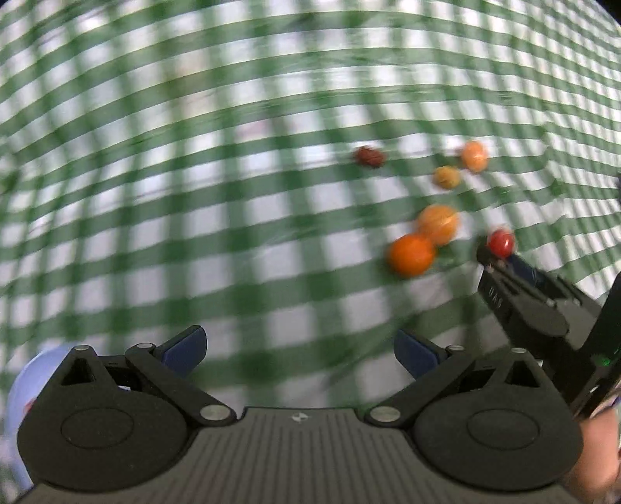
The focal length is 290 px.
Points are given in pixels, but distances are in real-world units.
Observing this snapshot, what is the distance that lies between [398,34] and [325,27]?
3.88 inches

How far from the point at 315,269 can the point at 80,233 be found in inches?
10.16

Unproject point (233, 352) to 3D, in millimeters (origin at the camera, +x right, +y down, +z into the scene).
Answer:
(-50, 69, 204)

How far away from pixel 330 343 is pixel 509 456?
17.4cm

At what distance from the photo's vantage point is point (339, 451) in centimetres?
4.8

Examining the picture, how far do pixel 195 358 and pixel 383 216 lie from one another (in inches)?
8.22

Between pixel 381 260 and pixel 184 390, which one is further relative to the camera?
pixel 381 260

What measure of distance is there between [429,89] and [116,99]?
1.346 feet

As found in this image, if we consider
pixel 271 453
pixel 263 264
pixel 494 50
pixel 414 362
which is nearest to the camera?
pixel 271 453

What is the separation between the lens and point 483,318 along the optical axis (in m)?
0.21

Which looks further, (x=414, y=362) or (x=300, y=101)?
(x=300, y=101)

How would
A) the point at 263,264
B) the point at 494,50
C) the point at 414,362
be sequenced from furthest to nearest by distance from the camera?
the point at 494,50
the point at 263,264
the point at 414,362

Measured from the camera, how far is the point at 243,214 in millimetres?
262

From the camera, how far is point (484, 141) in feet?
1.01

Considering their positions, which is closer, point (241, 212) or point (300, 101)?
point (241, 212)

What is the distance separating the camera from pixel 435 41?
0.913ft

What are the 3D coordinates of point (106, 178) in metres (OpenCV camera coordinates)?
(-0.239, -0.099, 0.288)

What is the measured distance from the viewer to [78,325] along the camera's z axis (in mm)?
204

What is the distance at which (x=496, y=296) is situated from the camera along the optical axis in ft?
0.54

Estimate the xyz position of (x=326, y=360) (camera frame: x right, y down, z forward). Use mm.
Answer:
(18, 73, 200)

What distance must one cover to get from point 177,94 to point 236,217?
189 millimetres

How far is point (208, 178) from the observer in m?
0.28

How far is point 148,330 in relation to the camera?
20.9cm
